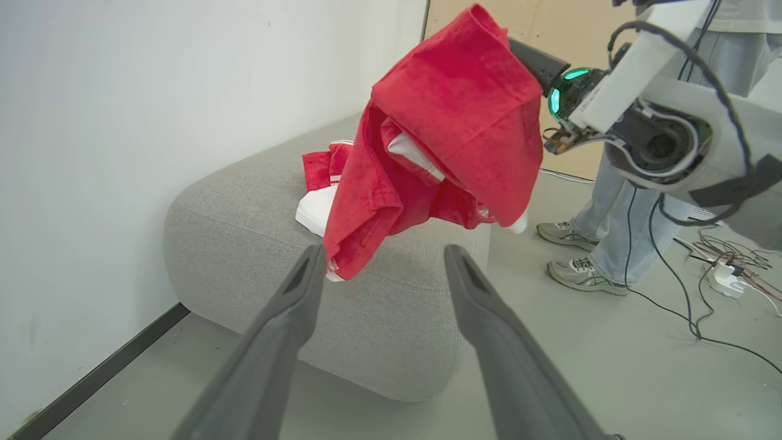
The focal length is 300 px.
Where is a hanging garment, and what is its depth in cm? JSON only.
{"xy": [451, 115], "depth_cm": 19.6}
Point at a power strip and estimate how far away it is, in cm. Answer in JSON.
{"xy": [721, 275], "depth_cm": 103.0}
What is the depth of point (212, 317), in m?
0.535
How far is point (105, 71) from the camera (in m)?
0.385
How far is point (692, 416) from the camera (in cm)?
60.8
